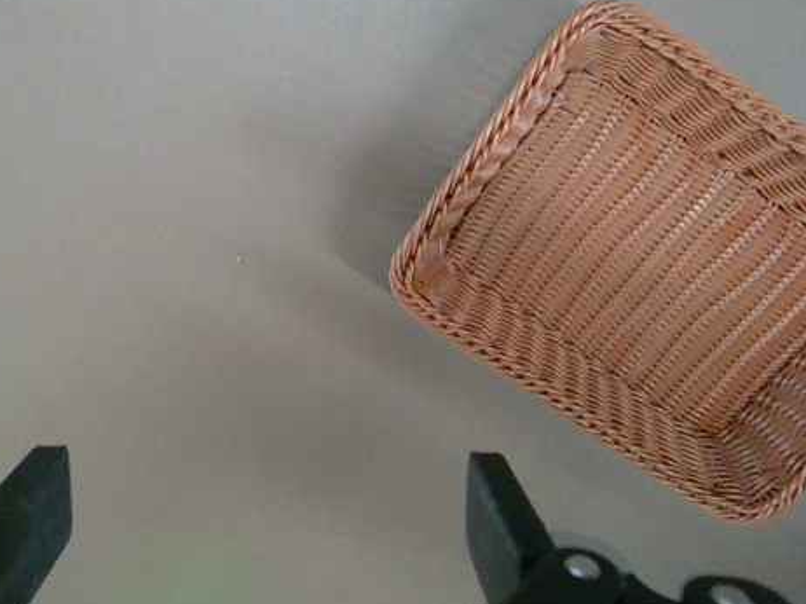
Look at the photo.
Relative to the end effector, the brown basket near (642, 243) falls on the right.
Ignoring sideways offset, the brown basket is ahead of the fingertips along the approach axis by thirty-five centimetres.
In the camera picture, the jaws need to travel toward the brown basket by going up.
